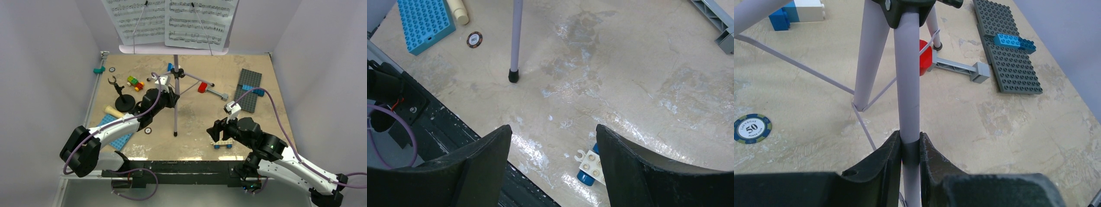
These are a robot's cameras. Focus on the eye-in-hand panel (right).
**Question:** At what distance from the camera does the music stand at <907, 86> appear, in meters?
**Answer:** 0.105 meters.

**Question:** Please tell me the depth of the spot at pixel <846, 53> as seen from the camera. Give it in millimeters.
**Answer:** 327 millimeters.

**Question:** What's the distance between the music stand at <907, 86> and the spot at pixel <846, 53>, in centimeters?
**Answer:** 26.7 centimeters.

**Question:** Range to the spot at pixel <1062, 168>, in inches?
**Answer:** 16.3 inches.

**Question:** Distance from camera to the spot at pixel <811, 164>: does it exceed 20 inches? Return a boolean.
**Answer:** False

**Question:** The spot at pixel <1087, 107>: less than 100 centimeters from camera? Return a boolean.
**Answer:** True

